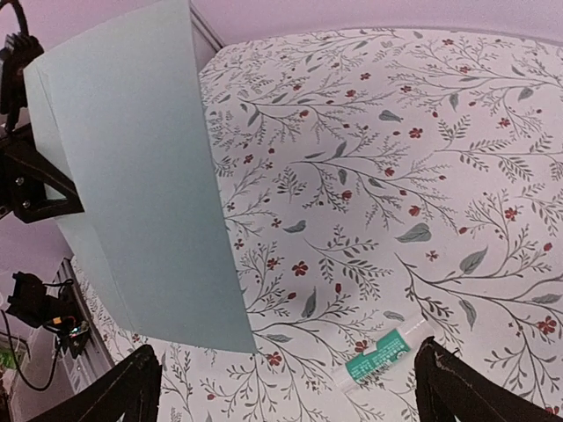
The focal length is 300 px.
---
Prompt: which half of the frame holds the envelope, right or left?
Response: Left

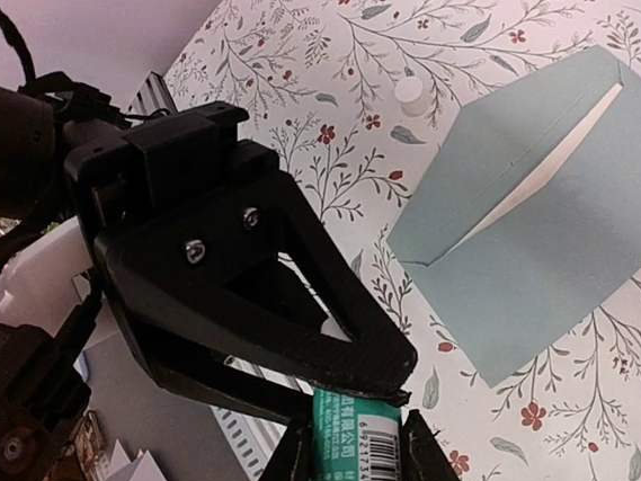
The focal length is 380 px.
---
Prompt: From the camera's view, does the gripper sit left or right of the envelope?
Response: Left

